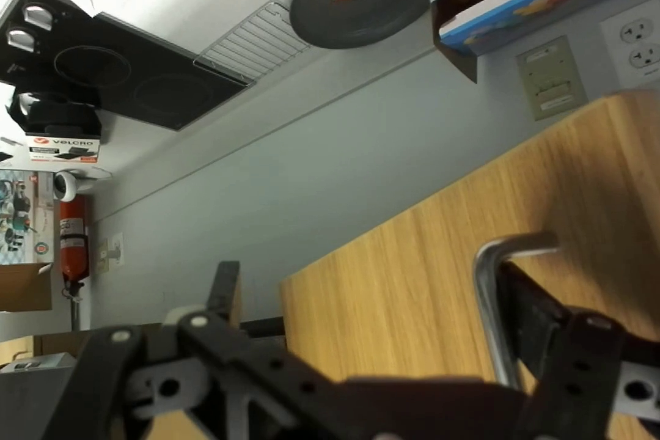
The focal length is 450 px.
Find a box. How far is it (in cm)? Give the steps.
Location: (7, 202)
Edge pixels: (6, 170), (6, 311)
Span in pixels = 311 − 170 = 141 px
Actual span ≈ 42.6 cm
Distance = focal length × actual span / span in pixels = 450 × 42.6 / 141 = 136.0 cm
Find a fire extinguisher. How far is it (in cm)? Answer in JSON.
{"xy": [74, 243], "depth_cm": 161.4}
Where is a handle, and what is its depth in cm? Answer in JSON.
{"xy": [495, 255], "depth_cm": 15.7}
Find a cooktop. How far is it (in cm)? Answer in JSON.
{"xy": [47, 41], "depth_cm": 81.9}
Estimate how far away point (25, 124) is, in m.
1.004
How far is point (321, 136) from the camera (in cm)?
99.3
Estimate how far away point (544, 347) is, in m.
0.123
